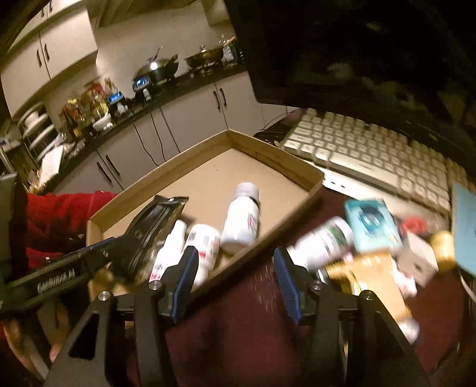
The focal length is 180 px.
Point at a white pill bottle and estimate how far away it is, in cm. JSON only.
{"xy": [240, 229], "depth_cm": 16.8}
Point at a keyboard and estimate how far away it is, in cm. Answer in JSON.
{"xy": [372, 153], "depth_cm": 20.3}
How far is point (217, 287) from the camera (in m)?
0.169
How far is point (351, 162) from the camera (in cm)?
20.8
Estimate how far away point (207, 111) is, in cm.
100.4
